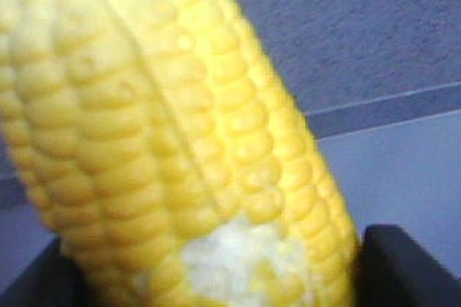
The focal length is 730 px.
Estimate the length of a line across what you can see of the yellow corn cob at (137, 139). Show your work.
Physical size ≈ 3.9 cm
Opposite edges: (26, 188), (278, 78)
Size in pixels = √((278 - 26)² + (188 - 78)²) = 275 px
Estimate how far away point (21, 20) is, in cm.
9.4
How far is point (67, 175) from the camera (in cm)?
9.6
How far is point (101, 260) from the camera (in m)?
0.099
